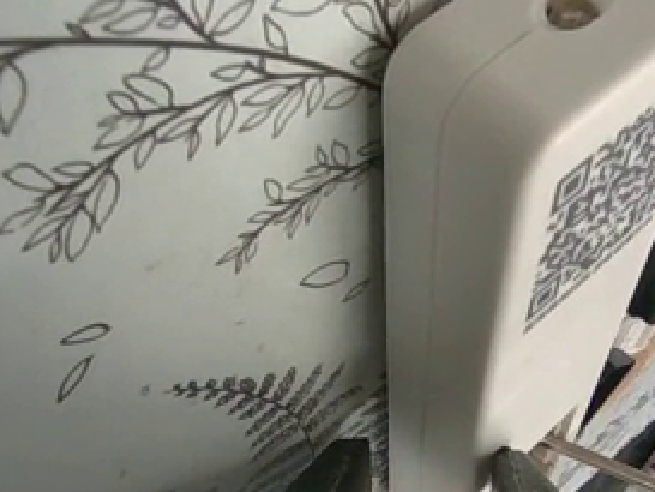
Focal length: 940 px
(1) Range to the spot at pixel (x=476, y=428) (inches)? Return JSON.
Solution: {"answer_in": 4.9}
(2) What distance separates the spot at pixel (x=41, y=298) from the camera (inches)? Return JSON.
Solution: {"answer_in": 3.2}
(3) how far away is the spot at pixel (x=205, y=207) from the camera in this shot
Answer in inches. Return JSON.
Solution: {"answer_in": 3.5}
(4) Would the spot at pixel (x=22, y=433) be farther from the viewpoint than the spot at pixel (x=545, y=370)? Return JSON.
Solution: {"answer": false}
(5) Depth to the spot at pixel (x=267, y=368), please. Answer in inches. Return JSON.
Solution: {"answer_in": 4.6}
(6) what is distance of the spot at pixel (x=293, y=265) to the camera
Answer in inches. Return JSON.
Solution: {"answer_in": 4.2}
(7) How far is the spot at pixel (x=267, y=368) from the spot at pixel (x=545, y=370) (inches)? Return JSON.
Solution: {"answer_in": 1.6}
